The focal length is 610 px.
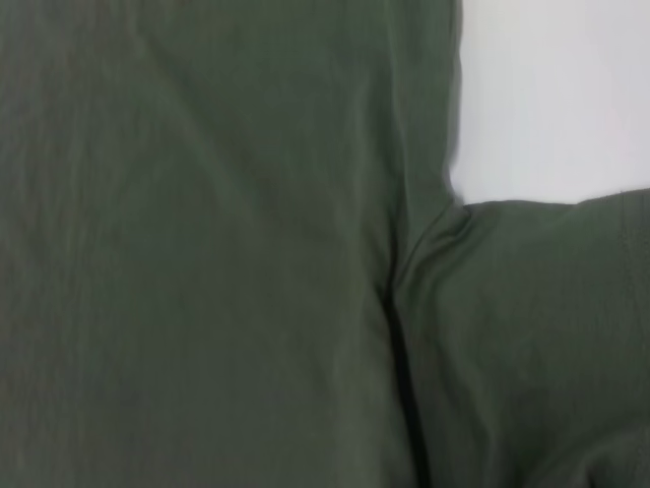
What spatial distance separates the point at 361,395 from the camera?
24.0 centimetres

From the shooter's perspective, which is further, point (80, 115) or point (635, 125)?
point (80, 115)

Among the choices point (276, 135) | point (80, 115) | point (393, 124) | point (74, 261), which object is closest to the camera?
point (393, 124)

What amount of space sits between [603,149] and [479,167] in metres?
0.05

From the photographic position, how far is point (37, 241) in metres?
0.39

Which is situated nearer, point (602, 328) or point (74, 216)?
point (602, 328)

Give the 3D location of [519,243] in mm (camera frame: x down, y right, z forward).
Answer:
(-1, 72, 234)

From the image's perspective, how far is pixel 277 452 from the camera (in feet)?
0.81

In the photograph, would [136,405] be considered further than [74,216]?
No

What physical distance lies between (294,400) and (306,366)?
1.5 centimetres

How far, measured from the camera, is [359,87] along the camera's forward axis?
0.995 ft

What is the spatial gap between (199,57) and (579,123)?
0.757ft

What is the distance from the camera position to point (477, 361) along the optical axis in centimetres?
22.6

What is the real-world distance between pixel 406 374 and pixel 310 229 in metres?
0.09

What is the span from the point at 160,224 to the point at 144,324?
0.186ft

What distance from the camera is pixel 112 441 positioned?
300mm

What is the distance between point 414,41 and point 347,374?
0.16 m

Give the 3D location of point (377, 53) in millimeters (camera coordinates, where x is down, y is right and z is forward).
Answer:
(-95, 23, 305)

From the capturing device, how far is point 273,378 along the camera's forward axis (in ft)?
0.87

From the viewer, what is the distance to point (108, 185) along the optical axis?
37.5cm

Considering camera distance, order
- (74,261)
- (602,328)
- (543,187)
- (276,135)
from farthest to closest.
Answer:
(74,261)
(276,135)
(543,187)
(602,328)

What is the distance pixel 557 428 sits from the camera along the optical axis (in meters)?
0.21

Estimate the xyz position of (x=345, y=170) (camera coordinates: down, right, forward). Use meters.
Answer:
(-0.035, 0.007, 0.288)
